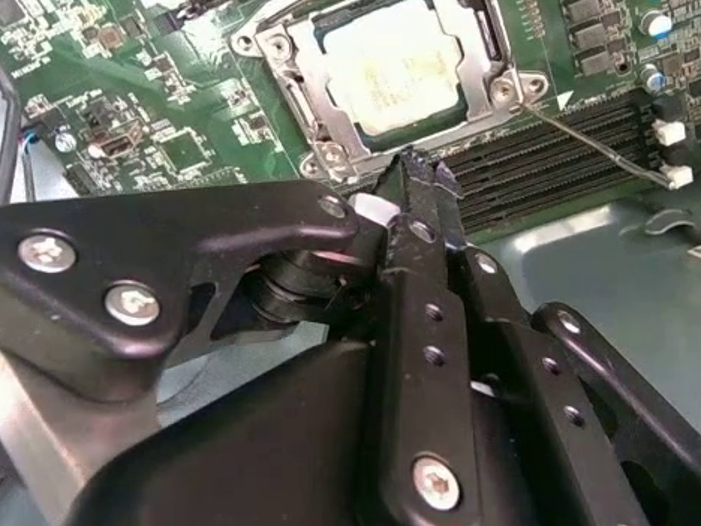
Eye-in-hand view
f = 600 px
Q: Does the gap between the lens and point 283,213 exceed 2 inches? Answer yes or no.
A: yes
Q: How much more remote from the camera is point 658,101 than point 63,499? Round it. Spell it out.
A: five inches
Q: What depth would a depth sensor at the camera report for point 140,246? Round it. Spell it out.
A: three inches
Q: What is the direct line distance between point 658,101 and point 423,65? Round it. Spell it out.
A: three inches
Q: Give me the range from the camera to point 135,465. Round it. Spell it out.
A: two inches
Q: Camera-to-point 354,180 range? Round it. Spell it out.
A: ten inches
